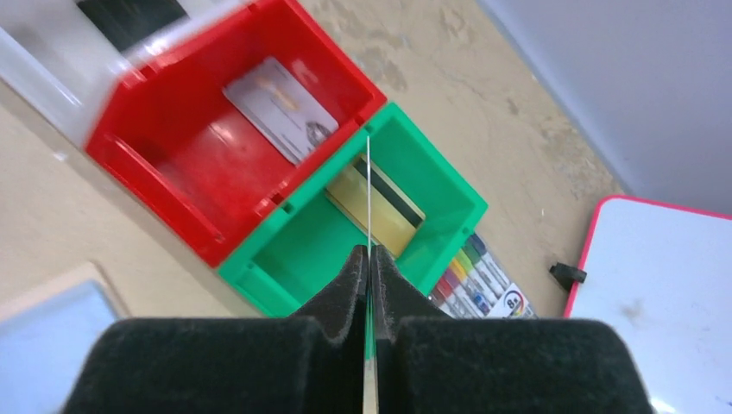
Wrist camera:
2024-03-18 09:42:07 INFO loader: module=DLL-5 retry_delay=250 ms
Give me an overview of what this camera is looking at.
The camera looks down on a beige, stone-like surface holding a row of open bins, including a red one and a green one, each with a flat item inside. A pack of coloured markers lies beside the bins, and a white board with a red edge is at the right. Dark gripper fingers come into view at the bottom.
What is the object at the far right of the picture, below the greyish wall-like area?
It is a white board with rounded corners and a thin coloured edge.
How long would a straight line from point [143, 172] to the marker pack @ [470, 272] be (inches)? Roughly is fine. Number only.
11
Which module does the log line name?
The log line names module DLL-5.
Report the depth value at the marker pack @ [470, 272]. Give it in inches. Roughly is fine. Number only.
15
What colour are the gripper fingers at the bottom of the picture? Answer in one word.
Black
